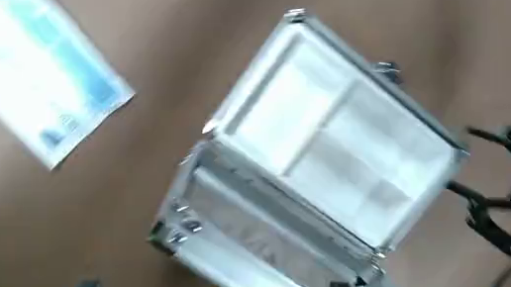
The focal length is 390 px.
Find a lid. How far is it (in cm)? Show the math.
Pixel: (332, 132)
Endpoints: (248, 67), (427, 204)
Apparent size = sqrt((427 - 248)**2 + (204 - 67)**2) = 225 px
Physical size ~ 25.3 cm
Distance from the camera = focal length * physical size / apparent size = 390 * 25.3 / 225 = 43.9 cm
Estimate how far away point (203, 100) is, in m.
0.505
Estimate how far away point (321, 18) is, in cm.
49.6
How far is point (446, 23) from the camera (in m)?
0.510
